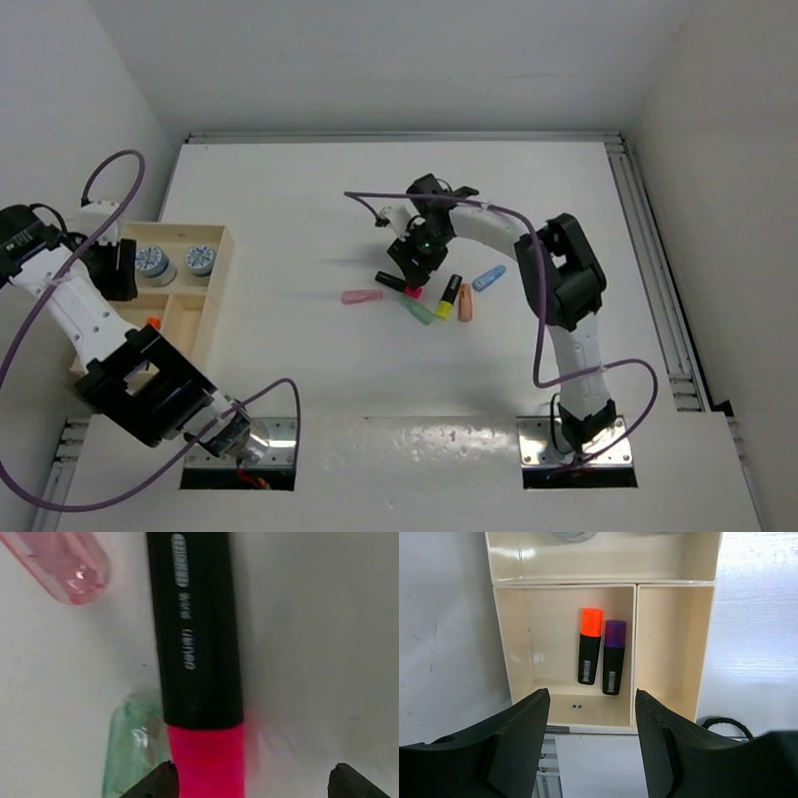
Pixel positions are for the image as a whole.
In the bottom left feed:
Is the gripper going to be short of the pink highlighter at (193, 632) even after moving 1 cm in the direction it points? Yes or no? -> yes
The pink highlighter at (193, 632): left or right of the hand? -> From what I can see, left.
